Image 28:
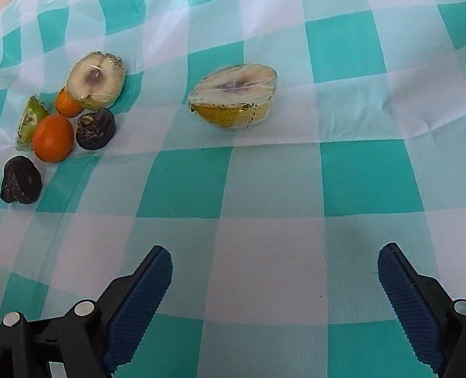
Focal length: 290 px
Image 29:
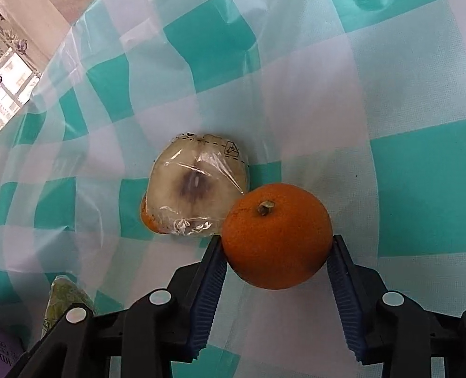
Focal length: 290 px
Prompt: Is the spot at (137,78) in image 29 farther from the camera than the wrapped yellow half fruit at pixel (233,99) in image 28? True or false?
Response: True

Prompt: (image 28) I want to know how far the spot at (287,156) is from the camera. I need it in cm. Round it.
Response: 18cm

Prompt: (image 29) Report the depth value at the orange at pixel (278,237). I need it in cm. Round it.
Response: 10cm

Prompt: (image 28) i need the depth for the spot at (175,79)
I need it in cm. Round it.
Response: 26cm

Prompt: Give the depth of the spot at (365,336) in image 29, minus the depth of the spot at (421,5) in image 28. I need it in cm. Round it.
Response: -9cm

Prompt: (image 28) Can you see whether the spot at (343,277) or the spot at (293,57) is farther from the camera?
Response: The spot at (293,57)

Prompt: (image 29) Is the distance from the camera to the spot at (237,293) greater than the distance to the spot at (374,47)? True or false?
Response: True

